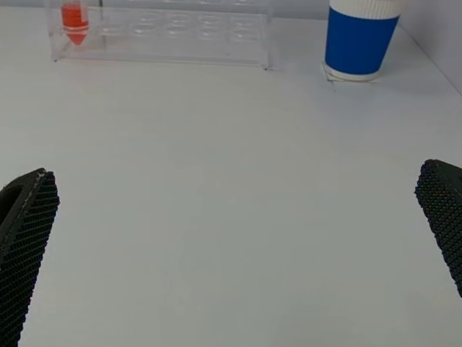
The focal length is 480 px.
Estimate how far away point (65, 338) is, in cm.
24.8
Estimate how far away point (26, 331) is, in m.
0.249
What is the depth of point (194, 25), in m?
0.530
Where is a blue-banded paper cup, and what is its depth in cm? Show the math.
Position in the image: (364, 14)
Opposite edges: (327, 24), (393, 30)
Span in the image = sqrt((393 - 327)^2 + (30 - 24)^2) = 66 px
Actual span: about 6.4 cm
Distance from the camera = focal length * actual span / span in the image = 480 * 6.4 / 66 = 46.5 cm
